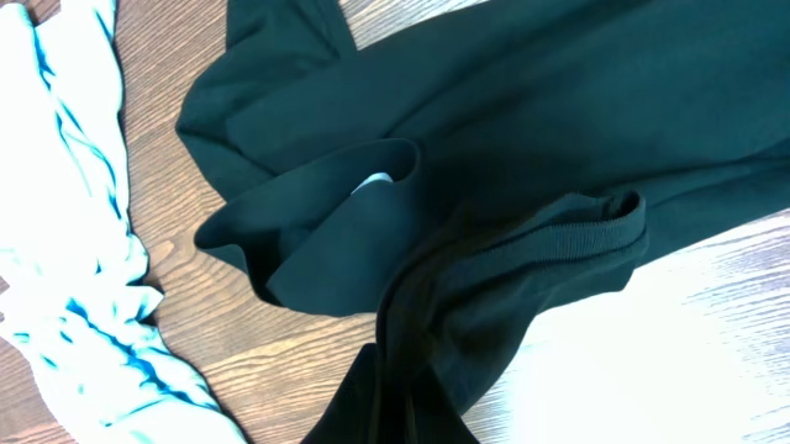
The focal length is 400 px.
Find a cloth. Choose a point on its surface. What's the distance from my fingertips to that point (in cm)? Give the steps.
Where the fingertips would meet: pixel (392, 364), depth: about 9.5 cm
Cloth: pixel (569, 123), depth: about 25.2 cm
Ahead = object depth - fingertip depth = 25.2 - 9.5 = 15.7 cm
Right of the fingertips: about 11.0 cm
Down from the fingertips: about -9.6 cm
Straight-line distance = sqrt(ahead^2 + right^2 + down^2) = sqrt(15.7^2 + 11.0^2 + (-9.6)^2) = 21.4 cm
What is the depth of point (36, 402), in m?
0.453
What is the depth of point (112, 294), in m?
0.354
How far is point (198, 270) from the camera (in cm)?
36.4
